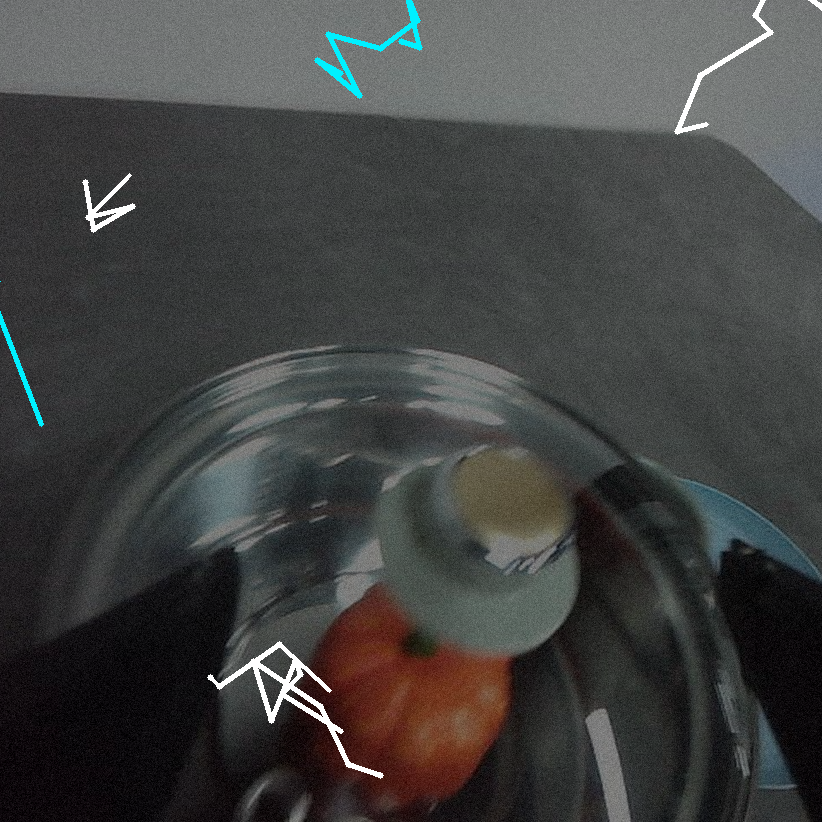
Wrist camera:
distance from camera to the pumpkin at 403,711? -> Approximately 0.270 metres
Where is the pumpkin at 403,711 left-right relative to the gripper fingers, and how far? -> Left by 0.028 metres
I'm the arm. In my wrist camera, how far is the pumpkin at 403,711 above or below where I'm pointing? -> Down by 0.120 metres
